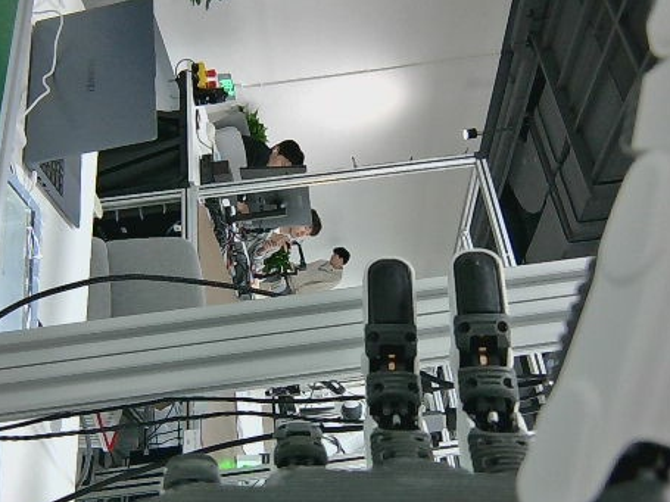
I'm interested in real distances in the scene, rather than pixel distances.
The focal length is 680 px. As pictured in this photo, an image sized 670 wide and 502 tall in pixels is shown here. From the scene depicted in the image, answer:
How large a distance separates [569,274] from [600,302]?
42.6 centimetres

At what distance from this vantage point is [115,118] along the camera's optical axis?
1.123 metres

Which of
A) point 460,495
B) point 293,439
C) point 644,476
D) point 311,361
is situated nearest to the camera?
point 644,476

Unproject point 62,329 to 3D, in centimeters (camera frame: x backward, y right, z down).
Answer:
(-49.4, -19.9, 5.7)

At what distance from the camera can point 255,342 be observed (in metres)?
0.484

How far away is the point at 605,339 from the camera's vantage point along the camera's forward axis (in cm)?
8.9

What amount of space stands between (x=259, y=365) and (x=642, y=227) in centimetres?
40.9

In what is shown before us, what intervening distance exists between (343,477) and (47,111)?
3.812ft

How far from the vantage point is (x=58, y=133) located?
112.2 centimetres

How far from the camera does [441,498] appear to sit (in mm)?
112

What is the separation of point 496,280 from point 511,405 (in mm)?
43

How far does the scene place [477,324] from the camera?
22.5cm

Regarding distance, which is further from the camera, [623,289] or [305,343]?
[305,343]

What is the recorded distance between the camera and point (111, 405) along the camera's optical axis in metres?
0.482

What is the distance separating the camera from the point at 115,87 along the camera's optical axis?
115.4 cm

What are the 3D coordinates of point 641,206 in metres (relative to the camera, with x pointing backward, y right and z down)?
(-0.091, 0.041, -0.006)

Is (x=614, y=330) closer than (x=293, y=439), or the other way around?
(x=614, y=330)

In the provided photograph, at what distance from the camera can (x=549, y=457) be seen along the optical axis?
9.1 cm

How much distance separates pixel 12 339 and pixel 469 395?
0.388 metres

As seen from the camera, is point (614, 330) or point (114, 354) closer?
point (614, 330)

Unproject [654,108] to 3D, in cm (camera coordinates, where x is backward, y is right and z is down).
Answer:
(-9.9, 4.6, -2.0)

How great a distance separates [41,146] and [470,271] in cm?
103.6

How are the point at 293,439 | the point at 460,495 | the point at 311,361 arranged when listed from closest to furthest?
the point at 460,495, the point at 293,439, the point at 311,361
